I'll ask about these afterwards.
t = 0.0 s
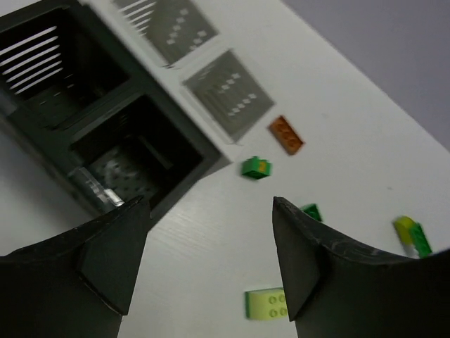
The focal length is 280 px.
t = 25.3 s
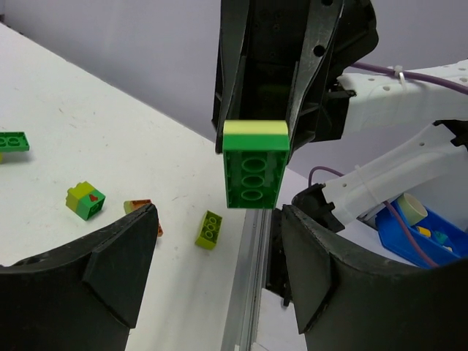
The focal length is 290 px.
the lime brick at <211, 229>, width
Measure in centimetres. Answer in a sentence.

The lime brick at <211, 229> is approximately 3.0 cm in width.

